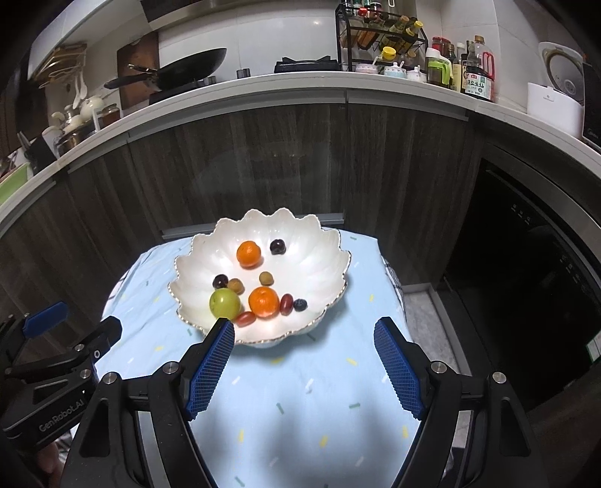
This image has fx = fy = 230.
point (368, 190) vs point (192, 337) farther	point (368, 190)
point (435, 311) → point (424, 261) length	25.4 cm
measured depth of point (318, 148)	51.5 cm
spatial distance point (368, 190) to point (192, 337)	54.0 cm
